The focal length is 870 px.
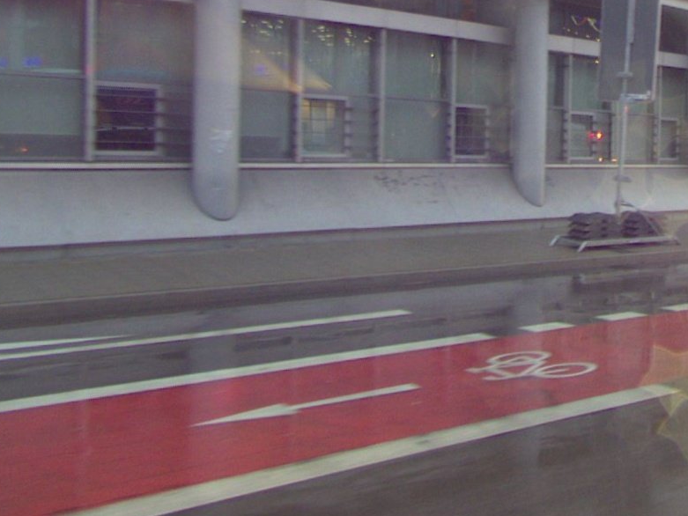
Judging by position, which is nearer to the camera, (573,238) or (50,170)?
(50,170)

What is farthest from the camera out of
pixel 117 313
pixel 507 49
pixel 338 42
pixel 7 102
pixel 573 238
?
pixel 507 49

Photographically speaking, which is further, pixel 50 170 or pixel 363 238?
pixel 363 238

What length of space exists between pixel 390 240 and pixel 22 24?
5.61 m

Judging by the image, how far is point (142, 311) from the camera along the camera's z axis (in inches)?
361

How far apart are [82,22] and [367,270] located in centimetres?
517

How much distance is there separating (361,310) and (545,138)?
4.61 meters

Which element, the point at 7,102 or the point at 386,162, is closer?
the point at 7,102

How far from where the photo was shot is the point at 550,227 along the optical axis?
15.3 meters

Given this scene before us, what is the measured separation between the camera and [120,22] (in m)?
12.5

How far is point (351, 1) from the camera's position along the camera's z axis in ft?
44.9

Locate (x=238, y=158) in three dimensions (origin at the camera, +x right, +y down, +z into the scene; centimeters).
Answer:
(-143, -133, 1254)

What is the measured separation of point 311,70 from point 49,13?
12.5 feet

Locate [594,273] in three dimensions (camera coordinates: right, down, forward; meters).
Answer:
(3.73, 0.26, 12.78)

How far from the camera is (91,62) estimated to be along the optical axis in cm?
1201

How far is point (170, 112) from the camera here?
42.0ft

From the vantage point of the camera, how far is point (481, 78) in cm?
1592

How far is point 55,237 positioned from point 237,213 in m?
2.33

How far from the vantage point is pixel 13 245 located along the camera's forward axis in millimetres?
11075

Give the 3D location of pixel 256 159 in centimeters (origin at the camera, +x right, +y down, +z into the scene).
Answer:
(-125, -141, 1341)

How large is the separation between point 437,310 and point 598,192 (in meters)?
4.32

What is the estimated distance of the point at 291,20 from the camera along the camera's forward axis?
13.6m

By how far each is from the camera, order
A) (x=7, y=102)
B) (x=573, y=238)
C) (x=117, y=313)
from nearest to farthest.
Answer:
(x=117, y=313)
(x=7, y=102)
(x=573, y=238)
